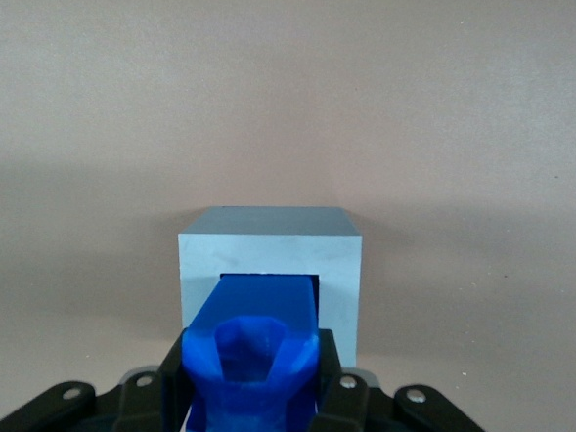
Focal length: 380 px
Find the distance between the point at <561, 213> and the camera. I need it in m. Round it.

~0.26 metres

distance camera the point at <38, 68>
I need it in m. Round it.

~0.24 metres

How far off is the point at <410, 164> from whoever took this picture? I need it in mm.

~255 millimetres

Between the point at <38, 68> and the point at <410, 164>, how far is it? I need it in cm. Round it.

~25 centimetres

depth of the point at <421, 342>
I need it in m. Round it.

~0.28 metres

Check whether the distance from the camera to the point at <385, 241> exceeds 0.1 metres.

yep

